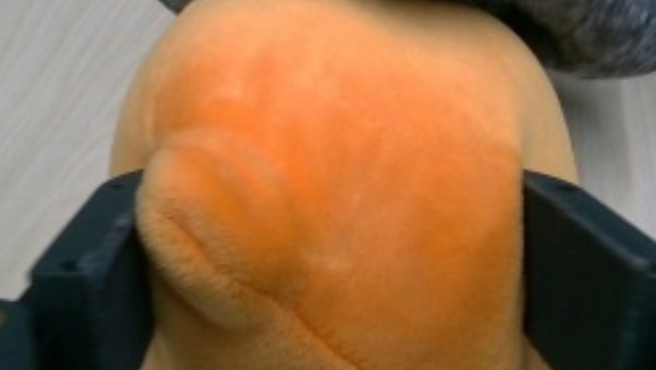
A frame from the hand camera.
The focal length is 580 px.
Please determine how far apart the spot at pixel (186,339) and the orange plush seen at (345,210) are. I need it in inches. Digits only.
1.2
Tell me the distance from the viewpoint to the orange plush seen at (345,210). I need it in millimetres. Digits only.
80
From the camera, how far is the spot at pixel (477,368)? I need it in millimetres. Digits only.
83
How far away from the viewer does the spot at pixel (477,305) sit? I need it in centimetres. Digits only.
8.4
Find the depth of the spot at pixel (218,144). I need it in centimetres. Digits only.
7.7
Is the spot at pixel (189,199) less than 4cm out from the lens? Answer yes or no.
no
